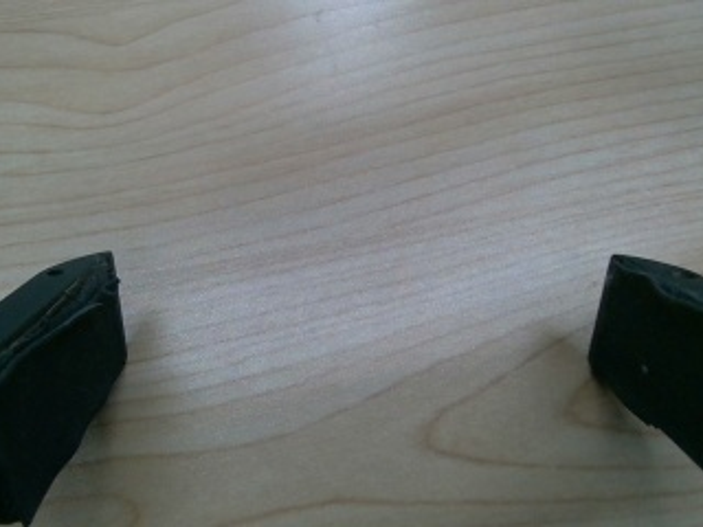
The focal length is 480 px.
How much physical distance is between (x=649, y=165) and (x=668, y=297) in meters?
0.062

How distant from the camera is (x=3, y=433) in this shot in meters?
0.054

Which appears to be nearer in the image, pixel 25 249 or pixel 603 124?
pixel 25 249

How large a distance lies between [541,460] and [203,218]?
0.085m

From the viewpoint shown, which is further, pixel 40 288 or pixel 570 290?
pixel 570 290

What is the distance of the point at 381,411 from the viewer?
92 millimetres

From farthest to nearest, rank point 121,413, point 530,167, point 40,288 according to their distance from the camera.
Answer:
point 530,167
point 121,413
point 40,288

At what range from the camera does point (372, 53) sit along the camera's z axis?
13.1 centimetres

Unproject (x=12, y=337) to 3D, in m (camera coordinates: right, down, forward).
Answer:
(-0.044, 0.009, 0.057)

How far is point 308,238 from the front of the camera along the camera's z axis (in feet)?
0.350

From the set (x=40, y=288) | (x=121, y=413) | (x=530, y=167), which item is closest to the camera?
(x=40, y=288)

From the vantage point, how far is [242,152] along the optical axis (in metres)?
0.115

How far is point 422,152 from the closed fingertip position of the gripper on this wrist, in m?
0.035

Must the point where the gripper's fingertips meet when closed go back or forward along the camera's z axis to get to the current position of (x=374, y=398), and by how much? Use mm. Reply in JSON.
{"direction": "back", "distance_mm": 19}

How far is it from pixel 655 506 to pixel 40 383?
104 mm

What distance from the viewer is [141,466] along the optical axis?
0.278ft

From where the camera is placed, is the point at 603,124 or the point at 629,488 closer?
the point at 629,488

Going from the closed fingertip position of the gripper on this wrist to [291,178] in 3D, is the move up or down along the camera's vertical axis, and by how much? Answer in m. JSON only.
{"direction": "up", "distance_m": 0.022}

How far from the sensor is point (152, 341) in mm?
94

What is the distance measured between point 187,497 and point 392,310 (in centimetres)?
5.3

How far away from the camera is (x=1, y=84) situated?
11.9 cm

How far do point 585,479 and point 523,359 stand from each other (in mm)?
23

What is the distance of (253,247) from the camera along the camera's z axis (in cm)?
10.5

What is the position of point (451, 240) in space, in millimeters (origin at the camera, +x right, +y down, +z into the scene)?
(22, -5, 109)

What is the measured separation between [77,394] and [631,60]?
155 millimetres

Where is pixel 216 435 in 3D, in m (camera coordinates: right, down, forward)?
(-0.026, 0.033, 0.088)

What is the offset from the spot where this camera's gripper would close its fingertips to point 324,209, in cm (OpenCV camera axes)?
(-0.6, -1.4, -0.2)
